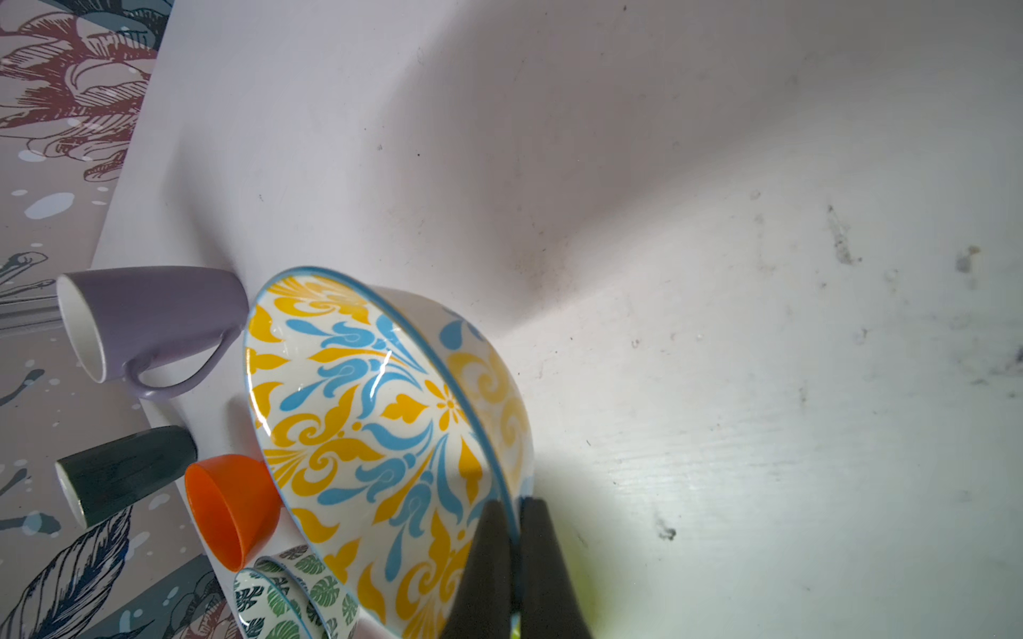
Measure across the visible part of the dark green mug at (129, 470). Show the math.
Real size ≈ 7.6 cm
Edges: (116, 440), (142, 498)
Apparent size = sqrt((142 - 116)^2 + (498 - 440)^2) = 64 px
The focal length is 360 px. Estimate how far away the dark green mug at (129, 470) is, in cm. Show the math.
Distance from the camera = focal length * real size / apparent size = 360 * 7.6 / 64 = 42.8 cm
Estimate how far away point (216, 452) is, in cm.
47.0
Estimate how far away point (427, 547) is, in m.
0.130
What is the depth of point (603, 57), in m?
0.156
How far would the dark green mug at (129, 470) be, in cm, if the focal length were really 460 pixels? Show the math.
Distance from the camera = focal length * real size / apparent size = 460 * 7.6 / 64 = 54.6 cm
